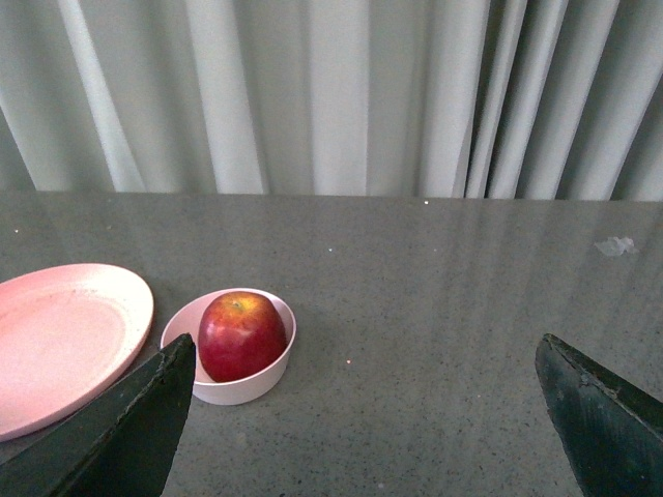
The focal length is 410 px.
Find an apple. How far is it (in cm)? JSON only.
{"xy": [242, 339], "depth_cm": 34.8}
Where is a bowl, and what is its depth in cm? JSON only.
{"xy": [235, 392], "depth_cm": 35.1}
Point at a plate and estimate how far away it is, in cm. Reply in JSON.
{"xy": [75, 320], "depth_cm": 45.5}
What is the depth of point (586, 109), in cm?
62.2
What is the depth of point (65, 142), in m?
0.740
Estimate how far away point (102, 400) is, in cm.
7.5
